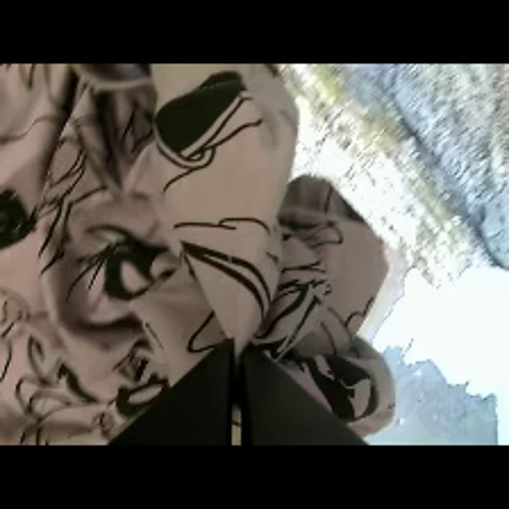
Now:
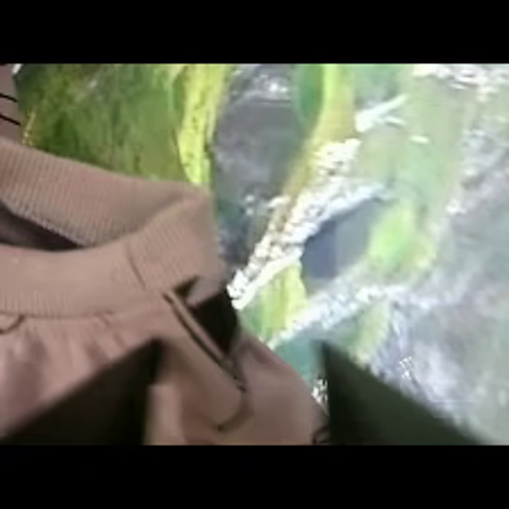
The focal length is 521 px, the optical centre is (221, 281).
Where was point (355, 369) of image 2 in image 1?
on the gripper
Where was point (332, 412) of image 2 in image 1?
on the gripper
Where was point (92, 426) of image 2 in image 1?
on the gripper
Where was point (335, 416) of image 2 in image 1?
on the gripper
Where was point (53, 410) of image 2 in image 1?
on the gripper
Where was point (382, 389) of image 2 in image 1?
on the gripper
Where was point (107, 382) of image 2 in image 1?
on the gripper
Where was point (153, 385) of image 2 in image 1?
on the gripper
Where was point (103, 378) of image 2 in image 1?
on the gripper
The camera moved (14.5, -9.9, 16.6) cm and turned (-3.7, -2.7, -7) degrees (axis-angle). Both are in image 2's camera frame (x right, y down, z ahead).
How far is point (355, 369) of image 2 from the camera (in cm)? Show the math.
Match in image 1: it moves with the camera, so can't triangulate
Depth ≈ 13.8 cm
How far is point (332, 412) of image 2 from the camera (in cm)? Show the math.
Match in image 1: it moves with the camera, so can't triangulate
Depth ≈ 14.0 cm
